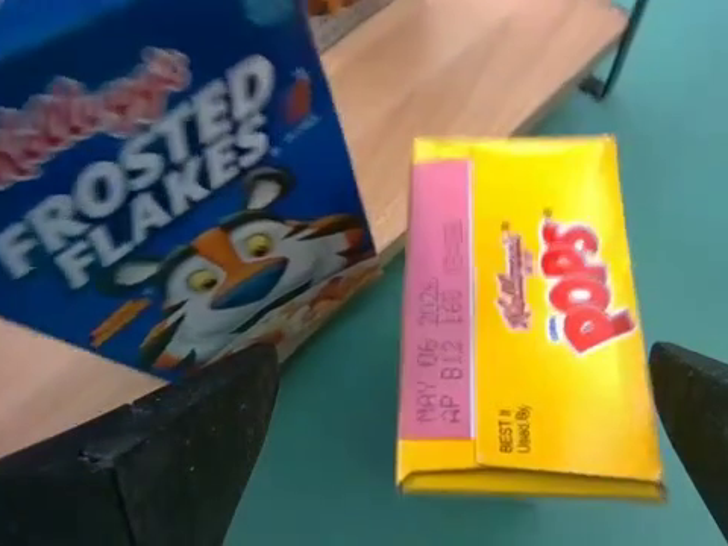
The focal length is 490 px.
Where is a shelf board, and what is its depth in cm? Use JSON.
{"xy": [455, 67], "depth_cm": 21.7}
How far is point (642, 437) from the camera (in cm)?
7.7
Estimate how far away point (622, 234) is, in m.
0.092
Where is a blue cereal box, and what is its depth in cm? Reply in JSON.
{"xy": [149, 220], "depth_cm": 8.9}
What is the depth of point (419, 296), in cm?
8.9
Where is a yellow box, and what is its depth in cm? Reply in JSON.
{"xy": [527, 401], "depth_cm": 8.0}
